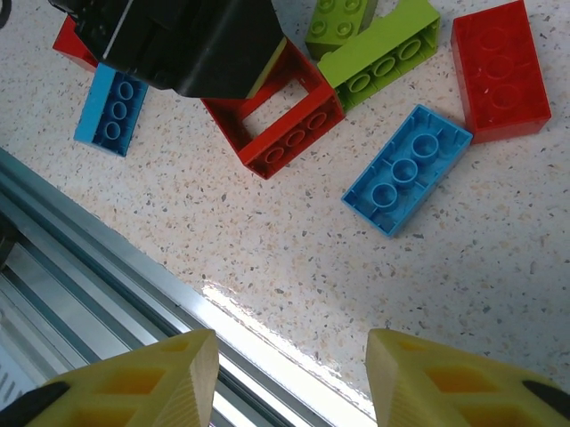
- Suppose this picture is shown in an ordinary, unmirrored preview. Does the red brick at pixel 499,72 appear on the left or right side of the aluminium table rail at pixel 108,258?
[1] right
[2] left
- [1] right
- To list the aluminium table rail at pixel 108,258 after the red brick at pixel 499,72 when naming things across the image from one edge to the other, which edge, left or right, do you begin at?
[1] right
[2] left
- [1] right
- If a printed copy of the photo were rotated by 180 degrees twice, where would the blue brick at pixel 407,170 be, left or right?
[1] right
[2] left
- [1] right
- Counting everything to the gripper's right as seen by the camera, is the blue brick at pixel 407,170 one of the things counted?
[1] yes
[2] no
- [1] yes
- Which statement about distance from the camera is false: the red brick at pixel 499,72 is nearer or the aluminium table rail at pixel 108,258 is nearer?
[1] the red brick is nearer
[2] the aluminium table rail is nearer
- [2] the aluminium table rail is nearer
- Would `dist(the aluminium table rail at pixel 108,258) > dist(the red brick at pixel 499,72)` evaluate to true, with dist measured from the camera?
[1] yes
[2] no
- [1] yes
